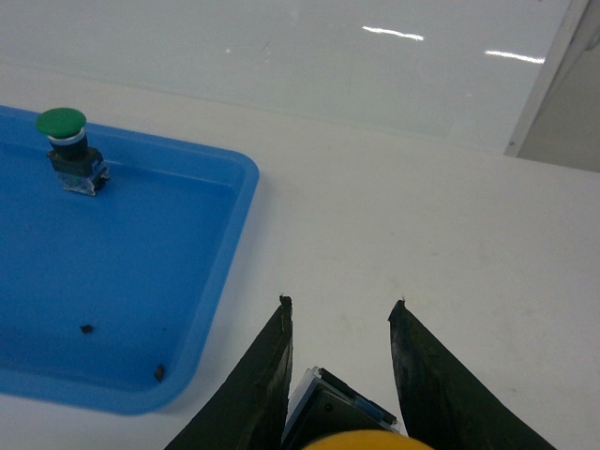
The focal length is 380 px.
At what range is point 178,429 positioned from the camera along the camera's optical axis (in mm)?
245

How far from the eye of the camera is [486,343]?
1.071 ft

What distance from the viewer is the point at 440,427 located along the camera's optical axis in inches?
2.79

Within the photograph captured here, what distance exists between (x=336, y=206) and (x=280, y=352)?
0.34 meters

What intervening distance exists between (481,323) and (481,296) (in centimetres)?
3.1

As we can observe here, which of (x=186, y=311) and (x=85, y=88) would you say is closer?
(x=186, y=311)

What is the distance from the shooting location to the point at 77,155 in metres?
0.33

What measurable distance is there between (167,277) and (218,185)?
0.404 feet

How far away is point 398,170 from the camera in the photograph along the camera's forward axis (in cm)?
47.1

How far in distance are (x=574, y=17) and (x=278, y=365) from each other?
579 millimetres

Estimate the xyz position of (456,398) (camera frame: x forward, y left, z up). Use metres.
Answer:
(0.068, -0.027, -0.030)

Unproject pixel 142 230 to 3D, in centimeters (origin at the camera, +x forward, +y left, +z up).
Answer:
(35.0, 15.0, 0.4)

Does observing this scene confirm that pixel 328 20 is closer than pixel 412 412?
No

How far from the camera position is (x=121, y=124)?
0.45 meters

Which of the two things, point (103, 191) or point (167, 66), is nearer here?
point (103, 191)

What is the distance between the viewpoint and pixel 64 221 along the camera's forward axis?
1.129 feet

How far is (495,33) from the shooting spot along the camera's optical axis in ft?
1.53

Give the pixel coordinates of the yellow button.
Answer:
[367,441]
